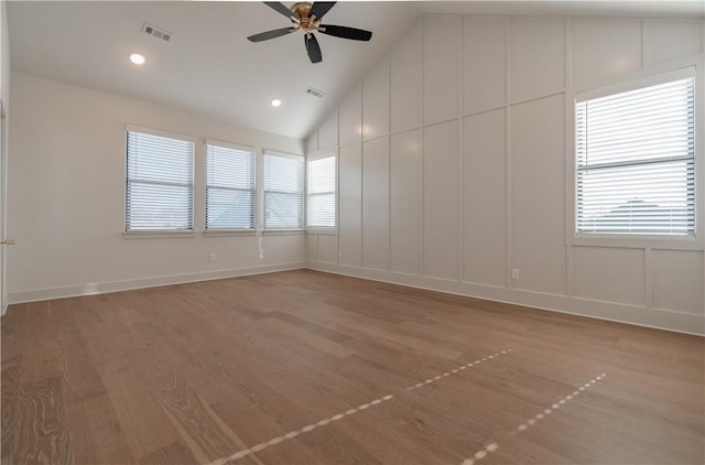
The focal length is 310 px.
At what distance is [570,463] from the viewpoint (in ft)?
4.08

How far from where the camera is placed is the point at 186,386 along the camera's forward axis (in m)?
1.84

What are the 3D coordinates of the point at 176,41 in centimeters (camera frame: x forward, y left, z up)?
(383, 216, 235)

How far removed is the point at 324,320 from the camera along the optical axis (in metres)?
3.13

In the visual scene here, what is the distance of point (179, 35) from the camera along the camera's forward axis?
12.4 feet

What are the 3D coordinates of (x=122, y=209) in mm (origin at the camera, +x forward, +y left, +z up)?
(4438, 3263, 321)

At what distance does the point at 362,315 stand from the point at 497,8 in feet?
12.9

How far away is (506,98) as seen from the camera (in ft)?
12.5

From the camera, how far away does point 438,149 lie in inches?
176

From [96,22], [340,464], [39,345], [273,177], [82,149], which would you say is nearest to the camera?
[340,464]

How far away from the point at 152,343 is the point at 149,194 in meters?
3.01

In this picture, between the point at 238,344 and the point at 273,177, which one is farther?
the point at 273,177

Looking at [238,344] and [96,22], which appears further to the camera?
[96,22]

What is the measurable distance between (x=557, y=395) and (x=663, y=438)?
43 centimetres

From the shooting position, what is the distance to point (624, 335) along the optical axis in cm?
272

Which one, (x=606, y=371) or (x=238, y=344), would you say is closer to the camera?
(x=606, y=371)

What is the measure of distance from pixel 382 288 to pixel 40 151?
4.74m

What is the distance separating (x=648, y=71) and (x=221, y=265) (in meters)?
6.04

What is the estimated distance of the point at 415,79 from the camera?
4762 millimetres

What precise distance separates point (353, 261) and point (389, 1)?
4.01 metres

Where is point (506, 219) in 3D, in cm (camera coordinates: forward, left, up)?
(384, -189, 16)

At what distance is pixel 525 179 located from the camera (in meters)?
3.68

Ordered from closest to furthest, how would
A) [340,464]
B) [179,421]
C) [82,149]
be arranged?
[340,464] < [179,421] < [82,149]
